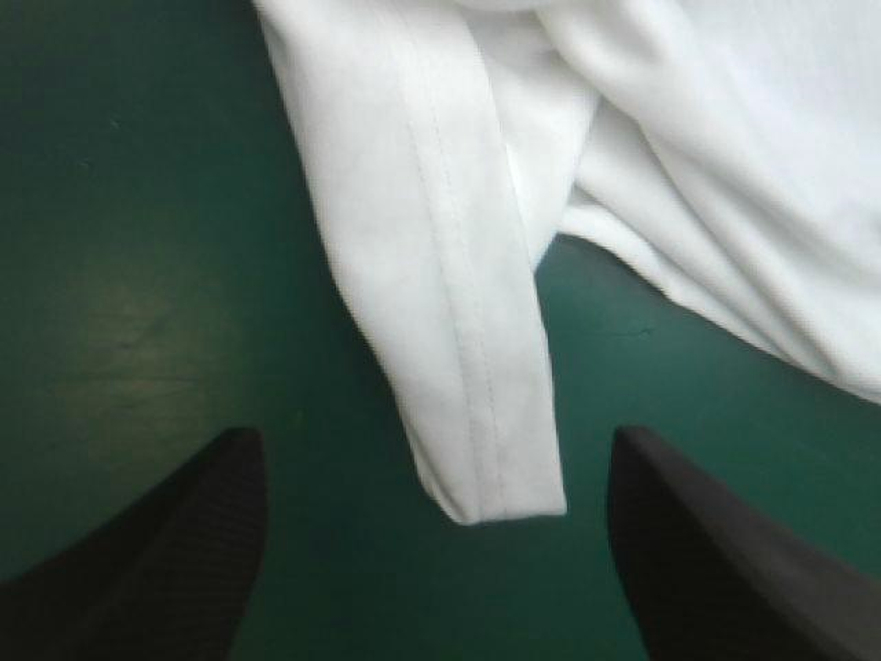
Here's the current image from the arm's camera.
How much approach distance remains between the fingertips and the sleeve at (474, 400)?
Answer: Roughly 4.7 centimetres.
